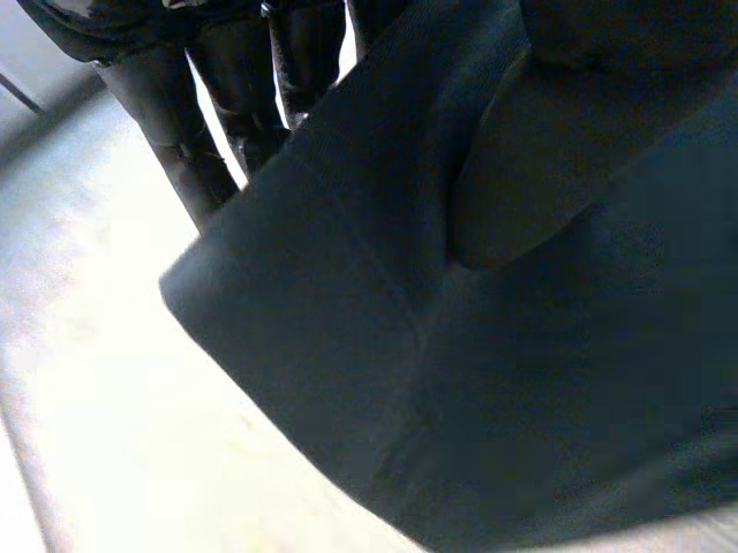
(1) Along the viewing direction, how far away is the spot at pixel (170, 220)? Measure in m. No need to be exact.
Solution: 0.89 metres from the camera.
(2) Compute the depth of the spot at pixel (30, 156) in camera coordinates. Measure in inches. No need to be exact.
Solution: Maybe 48 inches.
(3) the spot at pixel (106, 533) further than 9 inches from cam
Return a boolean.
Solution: true
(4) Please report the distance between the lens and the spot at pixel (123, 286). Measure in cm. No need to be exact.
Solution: Roughly 83 centimetres.
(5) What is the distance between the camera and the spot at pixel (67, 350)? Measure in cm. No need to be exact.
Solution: It's 78 centimetres away.
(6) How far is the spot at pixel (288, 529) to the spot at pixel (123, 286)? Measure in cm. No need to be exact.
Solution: It comes to 55 centimetres.
